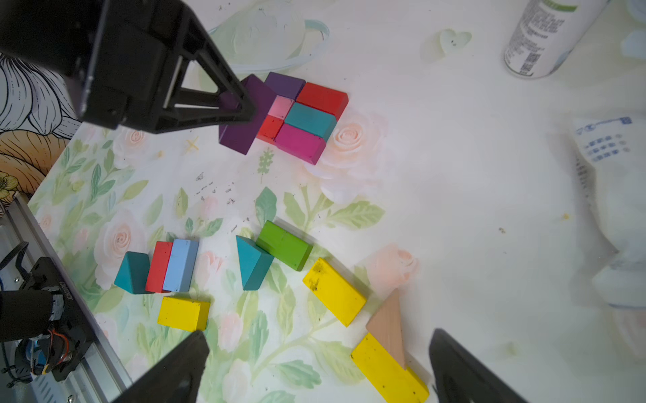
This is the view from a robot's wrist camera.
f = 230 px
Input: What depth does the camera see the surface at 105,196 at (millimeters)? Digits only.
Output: 381
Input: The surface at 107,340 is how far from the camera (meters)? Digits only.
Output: 0.307
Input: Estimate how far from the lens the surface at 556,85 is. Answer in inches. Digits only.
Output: 8.5
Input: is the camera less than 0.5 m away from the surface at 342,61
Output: Yes
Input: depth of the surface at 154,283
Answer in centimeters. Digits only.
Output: 28.6
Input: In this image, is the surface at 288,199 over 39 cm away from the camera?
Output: No
